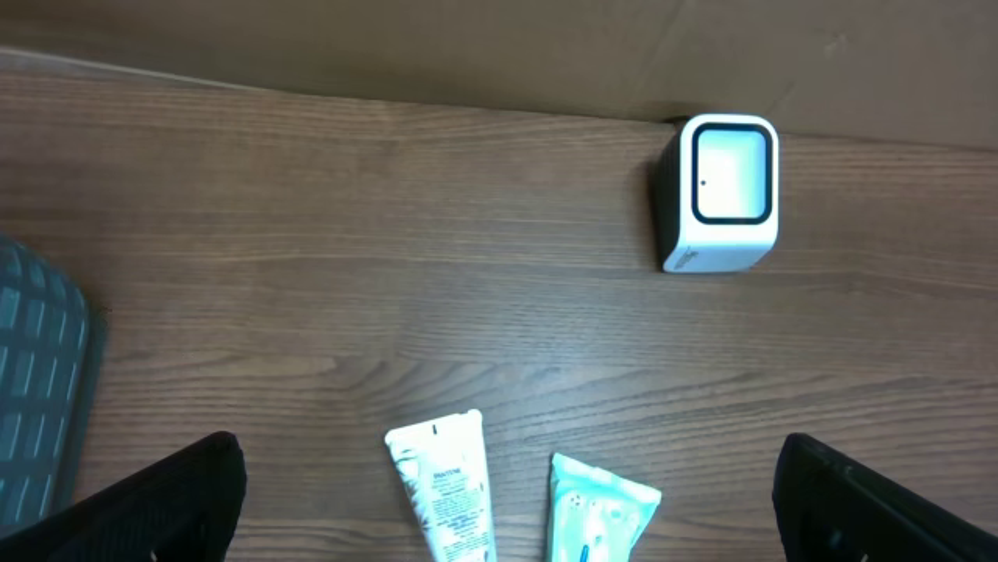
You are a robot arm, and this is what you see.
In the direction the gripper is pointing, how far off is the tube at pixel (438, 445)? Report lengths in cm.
22.0 centimeters
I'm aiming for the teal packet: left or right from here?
right
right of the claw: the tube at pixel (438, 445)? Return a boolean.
false
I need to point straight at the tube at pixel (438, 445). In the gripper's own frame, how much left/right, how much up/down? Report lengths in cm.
left 4.6 centimeters / down 20.9 centimeters
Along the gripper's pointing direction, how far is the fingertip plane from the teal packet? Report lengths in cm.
20.2 centimeters
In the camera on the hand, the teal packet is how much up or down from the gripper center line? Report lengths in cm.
down 25.3 centimeters
